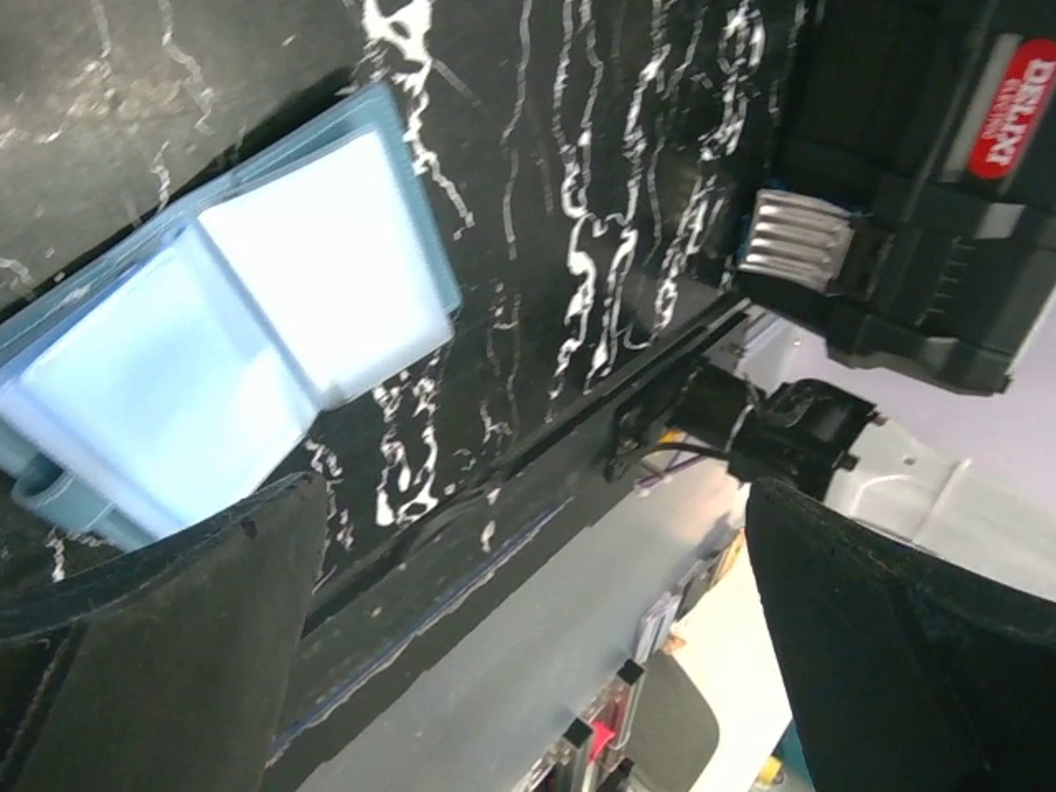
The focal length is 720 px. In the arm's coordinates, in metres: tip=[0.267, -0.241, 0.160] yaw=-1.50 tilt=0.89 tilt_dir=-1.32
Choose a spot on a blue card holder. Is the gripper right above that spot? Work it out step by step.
Blue card holder: pixel (4, 378)
Going straight down, the gripper lands at: (193, 269)
Error right in the picture ≈ -0.057 m
Error up in the picture ≈ -0.003 m
Picture right, in the arm's axes = (cos(yaw), sin(yaw)) = (cos(-1.50), sin(-1.50)) = (0.071, -0.997)
Picture up, in the arm's axes = (-sin(yaw), cos(yaw)) = (0.997, 0.071)
Move = error right * picture right + error up * picture up = -0.057 * (0.071, -0.997) + (-0.003) * (0.997, 0.071) = (-0.007, 0.057) m
New position = tip + move = (0.267, -0.241) + (-0.007, 0.057) = (0.260, -0.184) m
Distance to move = sqrt((-0.007)^2 + 0.057^2) = 0.057 m
Lined up (within 0.02 m)? 0.057 >= 0.02, so no
